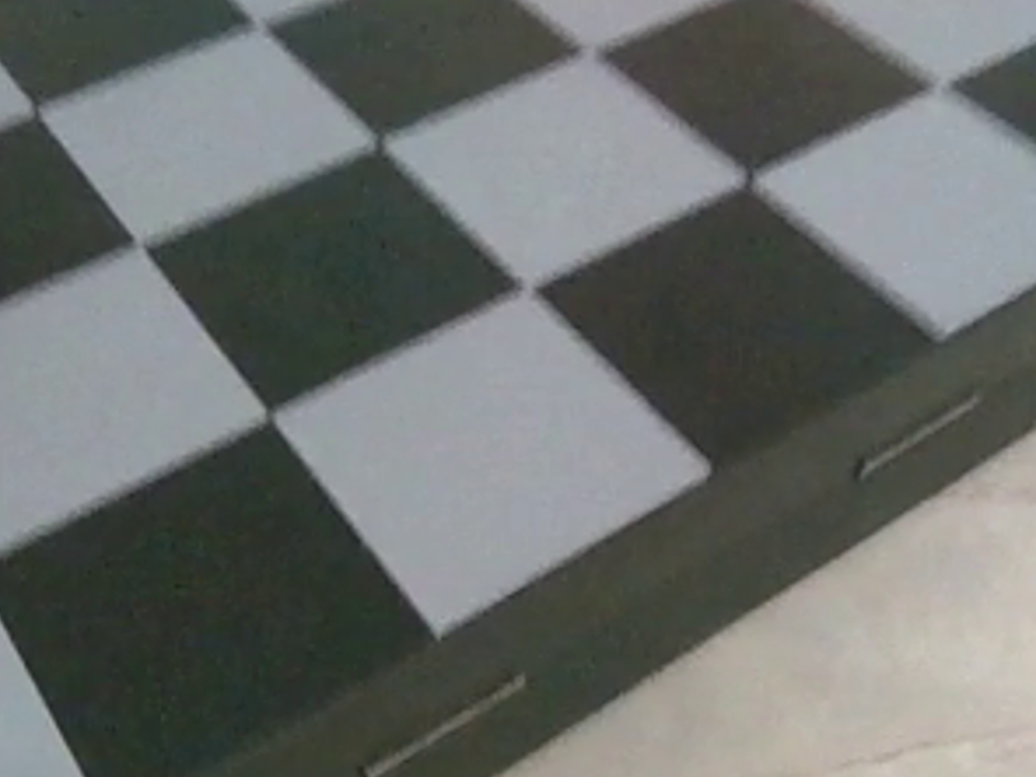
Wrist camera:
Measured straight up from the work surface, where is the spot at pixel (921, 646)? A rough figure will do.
Its height is 0 centimeters.
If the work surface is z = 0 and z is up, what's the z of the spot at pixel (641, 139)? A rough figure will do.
It's 4 centimeters up.
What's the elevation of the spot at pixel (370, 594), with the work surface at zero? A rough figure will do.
Its height is 4 centimeters.
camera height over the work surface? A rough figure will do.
The camera is at 17 centimeters.
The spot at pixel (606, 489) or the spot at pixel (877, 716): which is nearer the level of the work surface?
It's the spot at pixel (877, 716).
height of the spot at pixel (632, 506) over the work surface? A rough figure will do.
Its height is 4 centimeters.
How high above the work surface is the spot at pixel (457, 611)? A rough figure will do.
It's 4 centimeters up.
